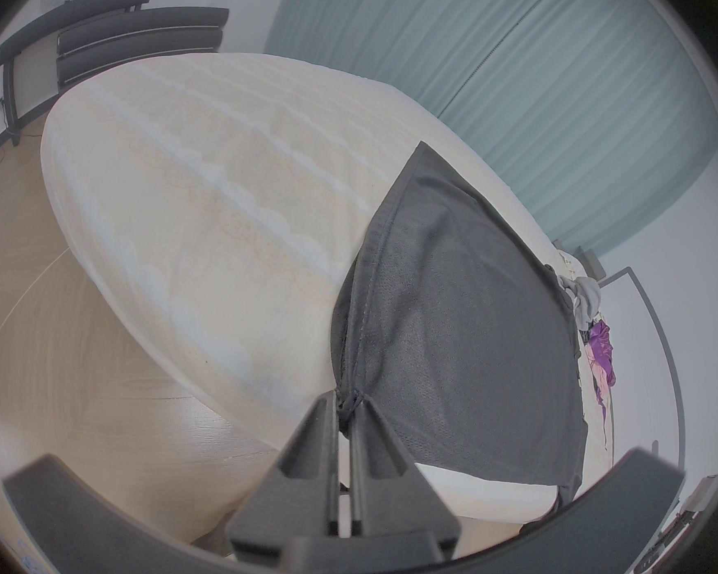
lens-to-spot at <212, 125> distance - 131 mm
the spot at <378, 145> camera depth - 268 mm
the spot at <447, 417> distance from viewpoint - 131 mm
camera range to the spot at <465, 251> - 246 mm
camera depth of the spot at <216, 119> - 138 mm
